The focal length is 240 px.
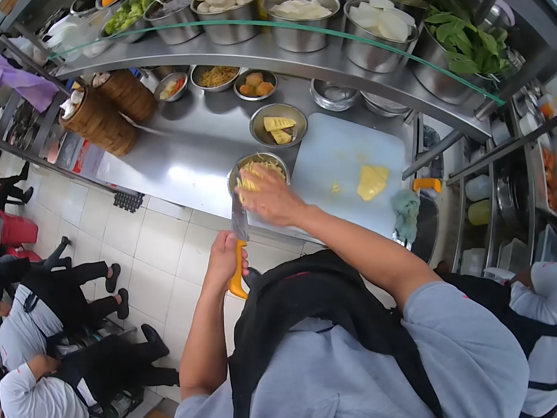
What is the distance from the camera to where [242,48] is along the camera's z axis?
0.391 meters

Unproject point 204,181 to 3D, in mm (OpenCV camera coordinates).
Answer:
(-240, -90, 748)

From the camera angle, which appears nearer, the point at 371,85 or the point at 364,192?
the point at 371,85

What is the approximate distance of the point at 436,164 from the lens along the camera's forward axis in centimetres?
109.4

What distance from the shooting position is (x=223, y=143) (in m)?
0.763

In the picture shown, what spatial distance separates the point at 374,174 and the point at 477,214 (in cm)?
98.1

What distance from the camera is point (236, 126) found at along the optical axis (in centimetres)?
77.9

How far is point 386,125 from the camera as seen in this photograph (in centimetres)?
79.5

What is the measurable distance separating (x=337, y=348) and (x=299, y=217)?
0.291 meters

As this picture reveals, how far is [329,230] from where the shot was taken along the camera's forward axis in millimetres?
484

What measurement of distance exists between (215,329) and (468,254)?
1464 mm

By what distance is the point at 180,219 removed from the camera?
1.552m

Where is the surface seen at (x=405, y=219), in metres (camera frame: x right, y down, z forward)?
(0.385, 0.029, 0.651)

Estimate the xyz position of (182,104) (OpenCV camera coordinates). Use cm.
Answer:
(-37.0, -41.0, 81.8)

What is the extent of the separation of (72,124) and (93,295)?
5.297 ft

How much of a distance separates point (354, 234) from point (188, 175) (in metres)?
0.569

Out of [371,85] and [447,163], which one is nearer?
[371,85]

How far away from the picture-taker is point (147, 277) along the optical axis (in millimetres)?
1479

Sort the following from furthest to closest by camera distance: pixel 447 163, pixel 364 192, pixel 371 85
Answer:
pixel 447 163 → pixel 364 192 → pixel 371 85

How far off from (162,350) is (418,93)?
1916 mm

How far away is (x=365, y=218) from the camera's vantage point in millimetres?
670

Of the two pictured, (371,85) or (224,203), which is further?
(224,203)

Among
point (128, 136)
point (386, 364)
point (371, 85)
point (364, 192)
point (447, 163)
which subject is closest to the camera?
point (386, 364)
